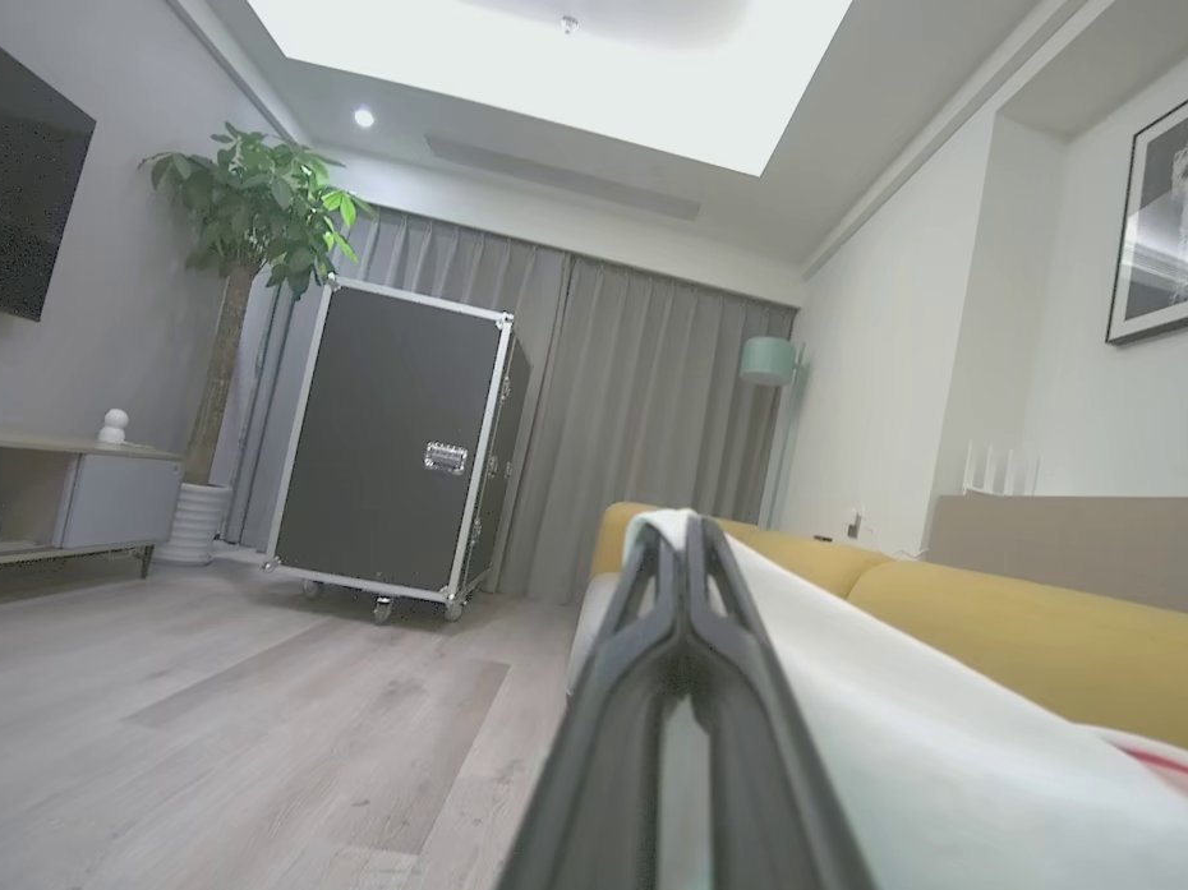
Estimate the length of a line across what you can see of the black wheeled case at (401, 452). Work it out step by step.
True size ≈ 117.3 cm
Opposite edges: (371, 594), (435, 298)
Size in the image = sqrt((435 - 371)^2 + (594 - 298)^2) = 303 px
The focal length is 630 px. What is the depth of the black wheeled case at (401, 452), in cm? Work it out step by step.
Distance from the camera = focal length * true size / size in the image = 630 * 117.3 / 303 = 243.9 cm
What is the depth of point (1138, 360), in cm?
159.0
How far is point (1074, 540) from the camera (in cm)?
134.3
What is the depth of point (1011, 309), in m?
1.980
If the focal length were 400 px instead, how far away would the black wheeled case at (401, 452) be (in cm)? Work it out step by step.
Distance from the camera = focal length * true size / size in the image = 400 * 117.3 / 303 = 154.9 cm
